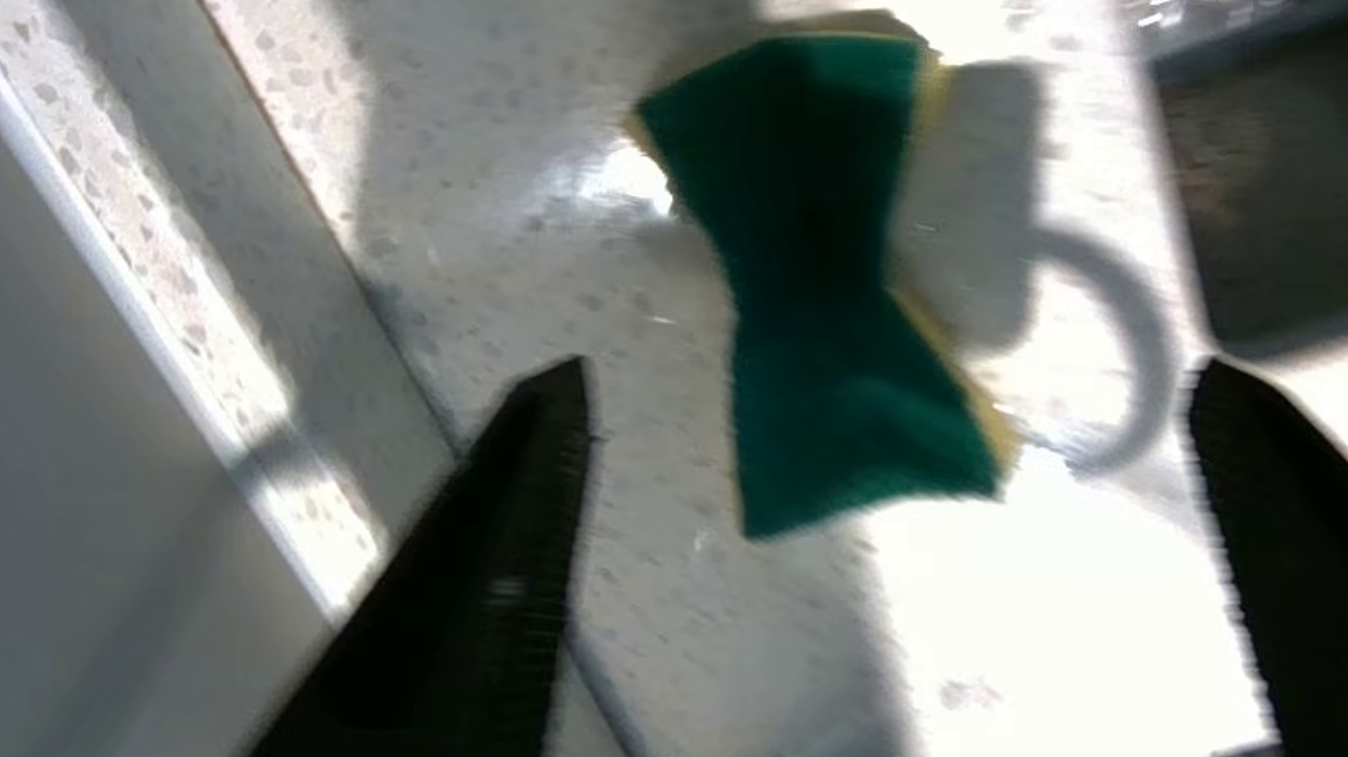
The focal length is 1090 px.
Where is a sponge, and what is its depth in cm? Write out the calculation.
Location: (819, 331)
Edge pixels: (775, 28), (870, 508)
Size in the image = sqrt((870 - 775)**2 + (508 - 28)**2) = 489 px
Real size ~ 9.3 cm
Depth = focal length * real size / size in the image = 1090 * 9.3 / 489 = 20.7 cm
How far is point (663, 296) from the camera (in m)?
0.222
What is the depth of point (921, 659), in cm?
25.9
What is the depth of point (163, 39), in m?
0.185
